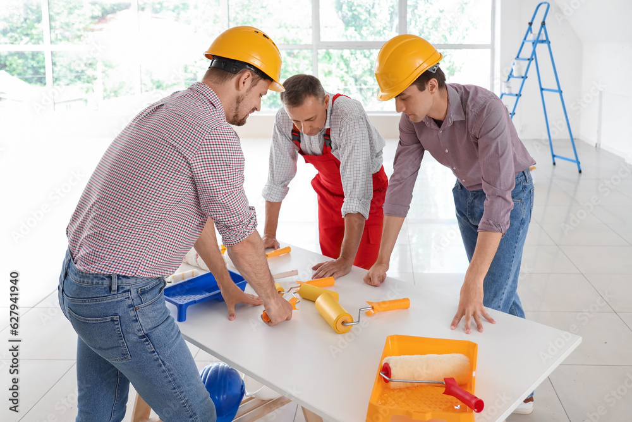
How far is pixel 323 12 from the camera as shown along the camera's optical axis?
8.95m

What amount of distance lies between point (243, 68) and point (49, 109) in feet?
32.0

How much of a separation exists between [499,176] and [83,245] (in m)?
1.27

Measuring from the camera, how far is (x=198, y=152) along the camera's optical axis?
131 centimetres

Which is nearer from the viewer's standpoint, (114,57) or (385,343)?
(385,343)

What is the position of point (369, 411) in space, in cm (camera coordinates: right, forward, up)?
(12, 114, -44)

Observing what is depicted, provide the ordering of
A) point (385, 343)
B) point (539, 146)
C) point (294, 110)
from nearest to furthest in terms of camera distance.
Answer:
point (385, 343), point (294, 110), point (539, 146)

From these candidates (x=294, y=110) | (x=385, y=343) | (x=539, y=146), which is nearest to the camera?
(x=385, y=343)

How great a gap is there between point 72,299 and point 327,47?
831 cm

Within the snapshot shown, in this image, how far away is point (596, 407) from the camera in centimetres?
223

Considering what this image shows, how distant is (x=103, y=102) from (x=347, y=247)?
8.89m

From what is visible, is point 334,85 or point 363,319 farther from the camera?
point 334,85

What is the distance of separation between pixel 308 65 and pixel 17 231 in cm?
592

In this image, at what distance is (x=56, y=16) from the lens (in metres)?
9.37

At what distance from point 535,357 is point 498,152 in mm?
672

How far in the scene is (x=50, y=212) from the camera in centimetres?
511

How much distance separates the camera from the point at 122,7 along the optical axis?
932cm

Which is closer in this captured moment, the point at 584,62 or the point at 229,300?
the point at 229,300

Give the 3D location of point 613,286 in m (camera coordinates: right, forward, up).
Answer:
(1.92, 3.34, -0.48)

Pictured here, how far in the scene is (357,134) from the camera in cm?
221

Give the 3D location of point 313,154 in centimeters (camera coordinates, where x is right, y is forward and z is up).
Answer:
(-1, 248, 27)

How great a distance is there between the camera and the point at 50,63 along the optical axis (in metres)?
9.43

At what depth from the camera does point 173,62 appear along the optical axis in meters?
9.41
